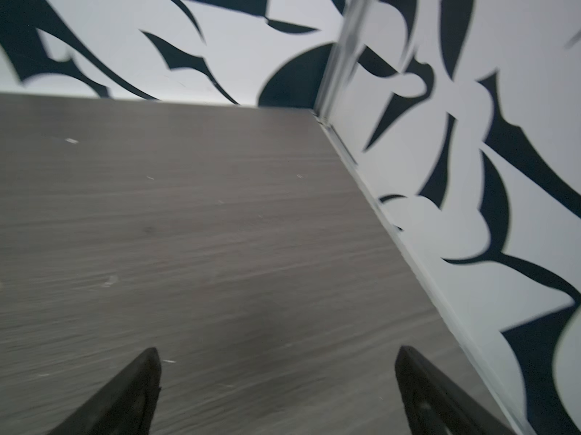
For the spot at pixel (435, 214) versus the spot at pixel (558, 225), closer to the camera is the spot at pixel (558, 225).
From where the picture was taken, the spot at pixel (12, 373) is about 16.5 centimeters away.
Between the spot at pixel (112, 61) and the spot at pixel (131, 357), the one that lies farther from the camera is the spot at pixel (112, 61).
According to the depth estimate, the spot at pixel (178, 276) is 23.8 centimeters from the camera.
